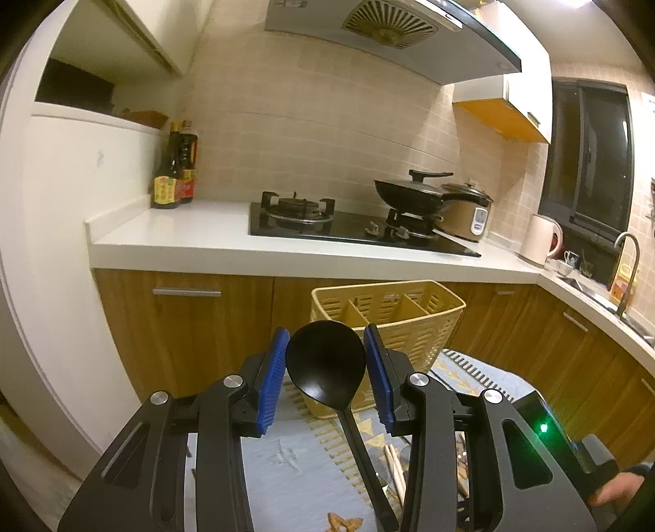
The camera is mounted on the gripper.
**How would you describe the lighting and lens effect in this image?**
The scene is brightly lit and mostly clear, with a wide-angle lens that makes straight edges look curved.

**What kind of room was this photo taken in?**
It was taken in a kitchen with a white countertop, wood-look cabinets and beige tiled walls.

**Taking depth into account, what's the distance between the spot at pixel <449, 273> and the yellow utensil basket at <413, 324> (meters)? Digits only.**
0.429

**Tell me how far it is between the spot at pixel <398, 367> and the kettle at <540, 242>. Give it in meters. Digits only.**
1.254

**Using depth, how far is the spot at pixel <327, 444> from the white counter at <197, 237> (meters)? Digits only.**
0.420

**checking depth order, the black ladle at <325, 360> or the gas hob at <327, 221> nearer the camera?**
black ladle

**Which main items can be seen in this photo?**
A black ladle, a yellowish basket, a gas stove with a black pan, a rice cooker, a kettle, two dark bottles and a sink tap are in view.

